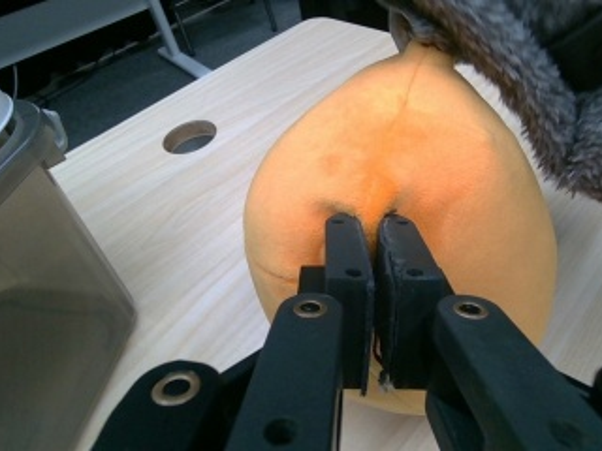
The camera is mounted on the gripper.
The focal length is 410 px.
is pixel (158,156) behind the orange plush near (403,179) depth-wise
Yes or no? Answer: Yes.
Report the point-to-point distance between pixel (260,406) and the orange plush near (403,179). (Unit: cm) Answer: 6.9
Estimate how far from the lens pixel (347,322) is. (Unit: cm) Answer: 7.8
quick q: pixel (181,102) under 30 cm from the cam? Yes or no? Answer: No.
So which is further, pixel (260,406) or pixel (354,264)? Answer: pixel (354,264)
Depth-wise, pixel (211,183) or pixel (142,262): which comes first? Answer: pixel (142,262)
